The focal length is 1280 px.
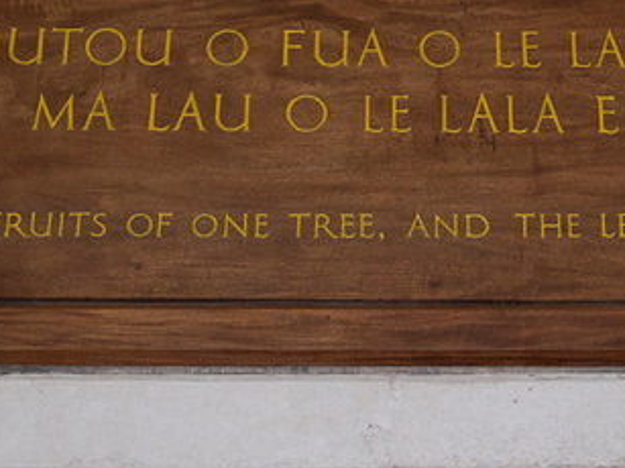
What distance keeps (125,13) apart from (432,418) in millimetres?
851

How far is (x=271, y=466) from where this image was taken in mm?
1905

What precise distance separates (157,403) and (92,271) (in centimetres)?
23

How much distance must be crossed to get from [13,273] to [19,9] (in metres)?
0.48

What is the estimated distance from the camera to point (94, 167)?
2049 mm

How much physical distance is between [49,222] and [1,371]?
23 cm

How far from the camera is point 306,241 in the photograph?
78.0 inches

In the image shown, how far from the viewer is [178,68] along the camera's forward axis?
2119mm

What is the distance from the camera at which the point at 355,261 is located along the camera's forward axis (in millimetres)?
1965

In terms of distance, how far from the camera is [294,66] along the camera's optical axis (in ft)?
6.93

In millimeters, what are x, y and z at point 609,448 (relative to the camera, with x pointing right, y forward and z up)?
(433, 1865, -312)

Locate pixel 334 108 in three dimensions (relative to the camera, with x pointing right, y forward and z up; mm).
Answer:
(37, 2075, 204)

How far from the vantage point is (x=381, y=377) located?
194 centimetres

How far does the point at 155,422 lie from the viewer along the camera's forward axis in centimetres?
193

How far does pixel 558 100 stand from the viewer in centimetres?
206

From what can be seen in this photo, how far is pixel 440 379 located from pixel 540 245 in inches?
10.1

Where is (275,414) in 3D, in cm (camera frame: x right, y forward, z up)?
(-5, 193, -26)

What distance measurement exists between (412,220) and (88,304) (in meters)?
0.51
